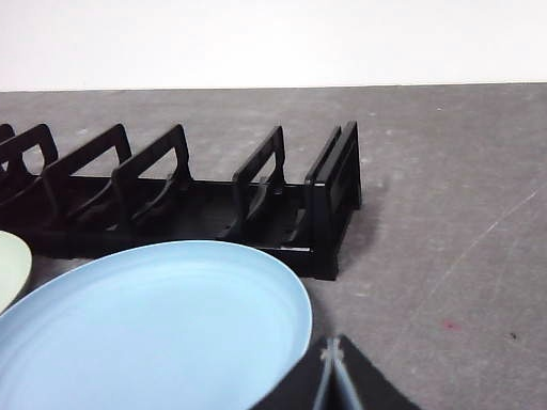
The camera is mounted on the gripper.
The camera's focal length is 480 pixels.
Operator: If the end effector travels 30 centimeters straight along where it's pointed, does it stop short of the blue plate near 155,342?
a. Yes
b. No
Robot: b. No
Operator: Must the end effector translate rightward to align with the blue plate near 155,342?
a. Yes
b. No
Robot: b. No
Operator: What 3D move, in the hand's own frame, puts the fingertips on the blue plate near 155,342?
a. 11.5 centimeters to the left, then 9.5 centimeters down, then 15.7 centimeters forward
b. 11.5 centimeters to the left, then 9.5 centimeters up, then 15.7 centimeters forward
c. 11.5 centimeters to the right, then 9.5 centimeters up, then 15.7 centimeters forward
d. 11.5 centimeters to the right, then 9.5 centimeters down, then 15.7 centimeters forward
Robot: a. 11.5 centimeters to the left, then 9.5 centimeters down, then 15.7 centimeters forward
